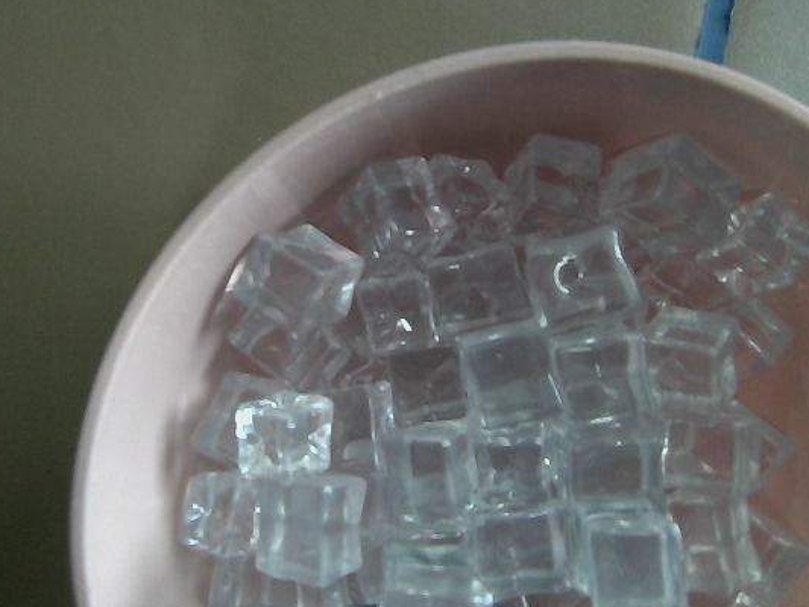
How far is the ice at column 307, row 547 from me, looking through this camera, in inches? approx. 7.0 in
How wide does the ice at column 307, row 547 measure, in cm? approx. 2.6 cm
